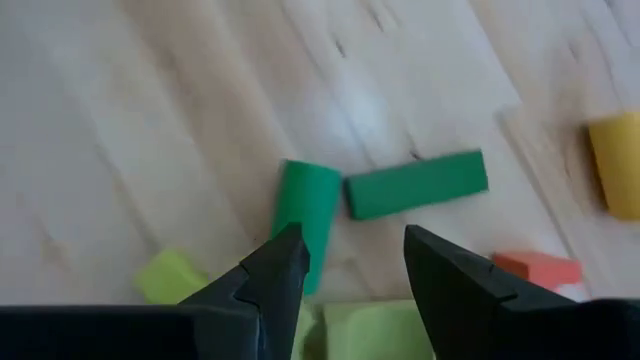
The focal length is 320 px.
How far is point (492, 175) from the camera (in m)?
0.189
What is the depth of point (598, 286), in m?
0.193
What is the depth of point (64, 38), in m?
0.171
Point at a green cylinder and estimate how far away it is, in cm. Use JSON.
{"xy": [310, 184], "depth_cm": 15.5}
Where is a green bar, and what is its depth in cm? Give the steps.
Location: (392, 190)
Edge pixels: (348, 200), (484, 169)
Apparent size = sqrt((484 - 348)^2 + (200 - 169)^2) = 139 px
Real size ≈ 7.6 cm
Distance from the camera = focal length * real size / apparent size = 320 * 7.6 / 139 = 17.5 cm
